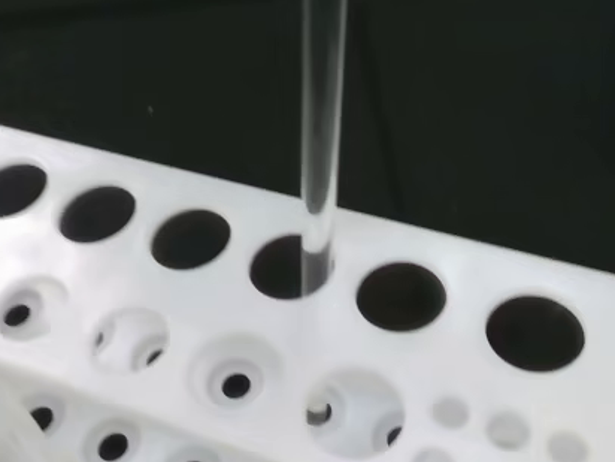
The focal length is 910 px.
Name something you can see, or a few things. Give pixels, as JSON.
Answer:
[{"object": "clear glass rod", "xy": [326, 54]}]

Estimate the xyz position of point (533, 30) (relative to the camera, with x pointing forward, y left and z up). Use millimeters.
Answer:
(405, -100, 89)

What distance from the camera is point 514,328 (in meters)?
0.32

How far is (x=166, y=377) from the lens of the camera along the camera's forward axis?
0.21 meters

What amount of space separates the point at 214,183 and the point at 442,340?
3.01 inches

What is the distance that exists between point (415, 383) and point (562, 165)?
0.18m

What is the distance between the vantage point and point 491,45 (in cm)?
40.1

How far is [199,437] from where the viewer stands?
0.670ft

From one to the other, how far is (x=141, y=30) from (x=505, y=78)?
17.0cm

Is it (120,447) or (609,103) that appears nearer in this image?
(120,447)

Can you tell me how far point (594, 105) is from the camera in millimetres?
374

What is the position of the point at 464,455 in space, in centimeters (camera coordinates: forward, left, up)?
(19.5, -3.3, -4.7)

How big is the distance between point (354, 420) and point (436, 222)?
8.8 centimetres

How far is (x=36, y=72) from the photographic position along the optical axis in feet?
1.36

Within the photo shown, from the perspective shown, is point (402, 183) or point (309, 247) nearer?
point (309, 247)

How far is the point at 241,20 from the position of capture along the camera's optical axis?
0.43 metres

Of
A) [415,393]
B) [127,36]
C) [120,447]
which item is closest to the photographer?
[415,393]

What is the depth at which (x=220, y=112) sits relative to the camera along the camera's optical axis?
0.39 metres
